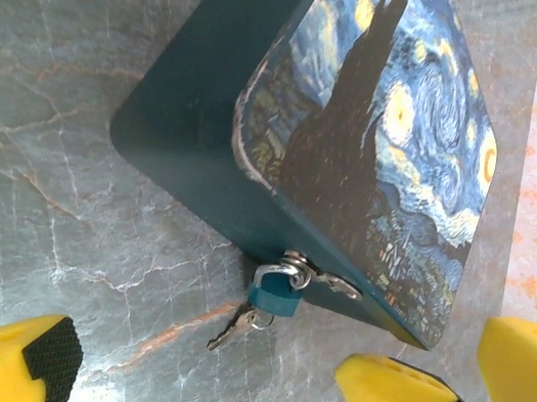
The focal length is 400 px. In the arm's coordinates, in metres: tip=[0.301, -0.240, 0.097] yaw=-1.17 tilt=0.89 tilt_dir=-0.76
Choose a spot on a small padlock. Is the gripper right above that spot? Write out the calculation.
Small padlock: pixel (273, 296)
Where the gripper would land: (107, 261)
Offset right in the image ≈ 0.064 m
Offset up in the image ≈ -0.027 m
Image right, in the arm's axes = (cos(yaw), sin(yaw)) = (cos(-1.17), sin(-1.17)) = (0.390, -0.921)
Image up, in the arm's axes = (-sin(yaw), cos(yaw)) = (0.921, 0.390)
Move = offset right × image right + offset up × image up = 0.064 × (0.390, -0.921) + (-0.027) × (0.921, 0.390) = (0.000, -0.069) m
Target = tip + move = (0.301, -0.240) + (0.000, -0.069) = (0.301, -0.309) m
Distance to move = √(0.000² + (-0.069)²) = 0.069 m
Lined up (within 0.02 m)? 0.069 ≥ 0.02, so no
